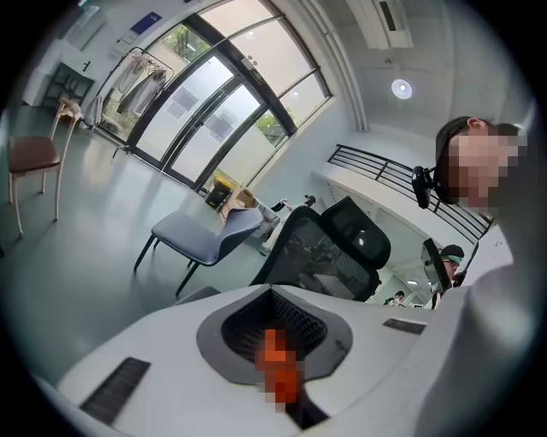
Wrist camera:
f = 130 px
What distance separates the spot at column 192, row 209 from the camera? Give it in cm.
190.2 cm or so.
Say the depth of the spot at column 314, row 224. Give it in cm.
Around 48.4 cm.
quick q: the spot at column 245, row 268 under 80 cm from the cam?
No.
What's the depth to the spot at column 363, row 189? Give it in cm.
Estimated at 244.7 cm.
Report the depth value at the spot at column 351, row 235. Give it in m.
Close to 0.467 m.
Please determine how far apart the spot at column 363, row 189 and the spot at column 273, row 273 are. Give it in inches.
I get 115.9 in.
